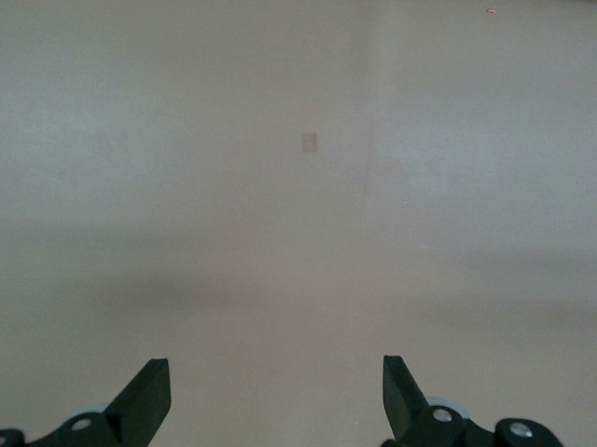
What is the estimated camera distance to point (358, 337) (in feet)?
1.96

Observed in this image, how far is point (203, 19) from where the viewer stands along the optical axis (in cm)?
52.4

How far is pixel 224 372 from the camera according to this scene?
59.4cm

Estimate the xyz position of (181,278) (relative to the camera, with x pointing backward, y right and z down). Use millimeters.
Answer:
(-571, -190, 81)

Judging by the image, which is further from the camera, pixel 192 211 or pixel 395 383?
pixel 192 211

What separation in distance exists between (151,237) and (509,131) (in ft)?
1.92

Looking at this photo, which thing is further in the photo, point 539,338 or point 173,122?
point 539,338

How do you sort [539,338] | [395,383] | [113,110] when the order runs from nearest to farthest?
[395,383], [113,110], [539,338]

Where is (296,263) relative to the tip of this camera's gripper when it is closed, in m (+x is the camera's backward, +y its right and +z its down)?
(-0.412, 0.002, -0.006)

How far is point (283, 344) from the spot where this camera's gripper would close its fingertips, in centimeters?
44.8

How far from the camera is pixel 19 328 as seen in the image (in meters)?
0.57

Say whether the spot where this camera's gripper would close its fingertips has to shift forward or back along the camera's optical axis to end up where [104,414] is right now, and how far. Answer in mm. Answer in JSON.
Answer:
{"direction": "back", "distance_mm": 51}

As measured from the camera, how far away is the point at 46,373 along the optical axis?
22.90 inches

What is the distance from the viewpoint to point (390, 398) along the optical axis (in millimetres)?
138

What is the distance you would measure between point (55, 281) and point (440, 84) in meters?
0.67

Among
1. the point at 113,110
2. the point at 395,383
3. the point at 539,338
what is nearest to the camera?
the point at 395,383

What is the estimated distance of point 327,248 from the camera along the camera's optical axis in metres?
0.58

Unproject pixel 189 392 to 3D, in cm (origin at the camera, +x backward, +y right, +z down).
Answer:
(-59.6, -18.5, 27.4)

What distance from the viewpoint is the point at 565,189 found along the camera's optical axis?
0.58m

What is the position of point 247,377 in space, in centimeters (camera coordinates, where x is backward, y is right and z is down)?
(-59.7, -8.9, 24.9)

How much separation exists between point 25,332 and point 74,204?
225 millimetres

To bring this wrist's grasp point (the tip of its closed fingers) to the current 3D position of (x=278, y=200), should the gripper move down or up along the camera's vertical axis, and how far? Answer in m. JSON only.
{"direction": "up", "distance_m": 0.104}

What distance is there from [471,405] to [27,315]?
0.75m

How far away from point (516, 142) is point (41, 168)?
0.73 m

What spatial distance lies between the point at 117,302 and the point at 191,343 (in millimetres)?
135

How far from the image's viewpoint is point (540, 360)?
617 mm

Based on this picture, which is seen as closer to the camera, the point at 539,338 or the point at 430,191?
the point at 430,191
